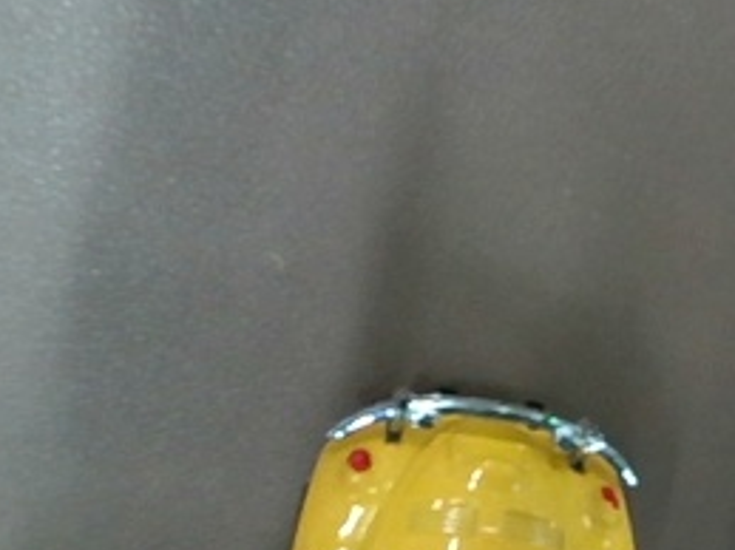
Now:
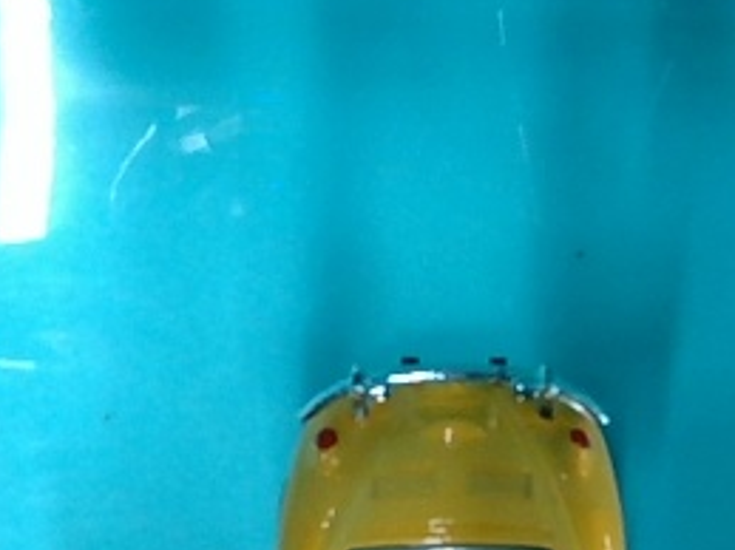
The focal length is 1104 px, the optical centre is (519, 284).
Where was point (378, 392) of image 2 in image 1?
moved
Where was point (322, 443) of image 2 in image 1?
moved
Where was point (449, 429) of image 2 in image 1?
moved
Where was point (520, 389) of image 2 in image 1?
moved
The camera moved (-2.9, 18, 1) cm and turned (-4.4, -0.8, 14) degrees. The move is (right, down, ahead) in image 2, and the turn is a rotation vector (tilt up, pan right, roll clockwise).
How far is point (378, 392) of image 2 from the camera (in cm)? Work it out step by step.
In image 1: it moved, so can't triangulate
Estimated depth ≈ 16.3 cm
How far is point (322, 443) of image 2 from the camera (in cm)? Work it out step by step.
In image 1: it moved, so can't triangulate
Estimated depth ≈ 15.9 cm
